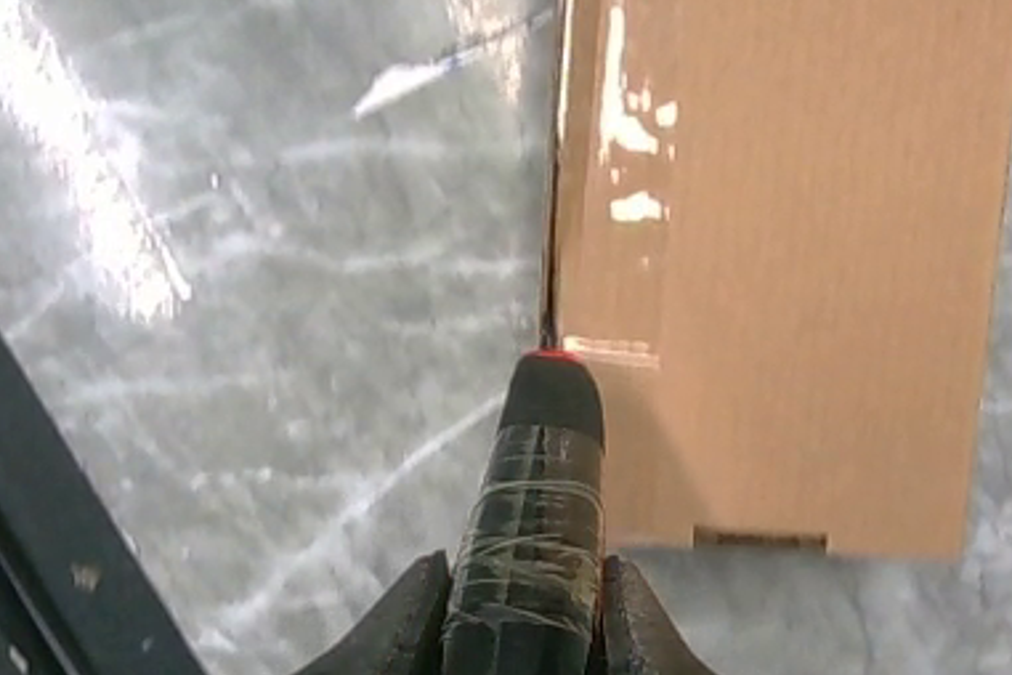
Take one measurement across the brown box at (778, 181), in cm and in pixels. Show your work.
Real size ≈ 9.5 cm
Edges: (560, 169), (1003, 194)
Size in the image = √((1003 - 560)² + (194 - 169)²) = 444 px
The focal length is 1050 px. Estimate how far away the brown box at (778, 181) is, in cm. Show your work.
Depth = focal length · real size / size in the image = 1050 · 9.5 / 444 = 22.5 cm
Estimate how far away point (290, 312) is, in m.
0.263
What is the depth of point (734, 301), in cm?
22.3
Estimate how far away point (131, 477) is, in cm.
26.5
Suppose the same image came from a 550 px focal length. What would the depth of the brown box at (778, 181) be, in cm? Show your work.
Depth = focal length · real size / size in the image = 550 · 9.5 / 444 = 11.8 cm
